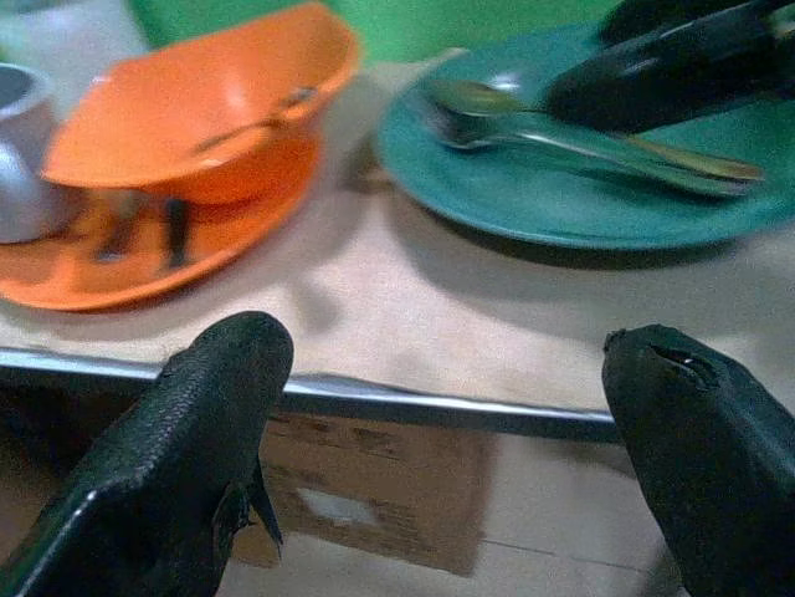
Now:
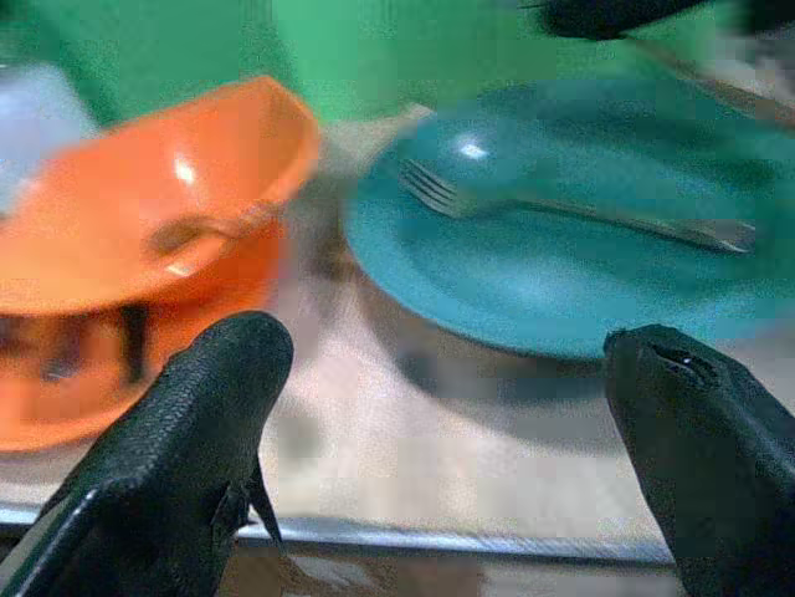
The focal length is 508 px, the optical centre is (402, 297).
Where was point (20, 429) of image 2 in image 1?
[73, 296]
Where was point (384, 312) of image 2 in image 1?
[407, 220]
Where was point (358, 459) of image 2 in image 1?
[373, 334]
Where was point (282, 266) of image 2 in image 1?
[315, 180]
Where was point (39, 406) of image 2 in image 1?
[90, 280]
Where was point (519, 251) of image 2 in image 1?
[539, 174]
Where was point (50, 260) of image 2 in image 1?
[106, 156]
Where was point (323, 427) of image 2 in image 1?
[344, 308]
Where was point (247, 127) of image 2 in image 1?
[292, 51]
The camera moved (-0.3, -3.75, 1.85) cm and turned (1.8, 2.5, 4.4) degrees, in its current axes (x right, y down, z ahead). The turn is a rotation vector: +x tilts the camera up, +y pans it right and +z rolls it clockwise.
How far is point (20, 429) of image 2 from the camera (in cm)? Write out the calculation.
Match in image 1: (73, 296)
Lens distortion: small
Corrected for the turn = (73, 296) rotated by (-1.8, -2.5, -4.4) degrees = (42, 339)
Shift in y = 339 − 429 = -90 px
Pixels from centre = 339 − 297 = 42 px
Depth = (focal length × move down − pixels from centre × move ahead) ÷ shift = (508 × (-3.75) − 42 × 1.85) ÷ (-90) = (-1905 − 77.7) ÷ (-90) = -1982.7 ÷ (-90) = 22.0 cm
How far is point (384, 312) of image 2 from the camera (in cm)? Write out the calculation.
Match in image 1: (407, 220)
Lens distortion: small
Corrected for the turn = (407, 220) rotated by (-1.8, -2.5, -4.4) degrees = (380, 237)
Shift in y = 237 − 312 = -75 px
Pixels from centre = 237 − 297 = -60 px
Depth = (focal length × move down − pixels from centre × move ahead) ÷ shift = (508 × (-3.75) − (-60) × 1.85) ÷ (-75) = (-1905 − (-111)) ÷ (-75) = -1794 ÷ (-75) = 23.9 cm
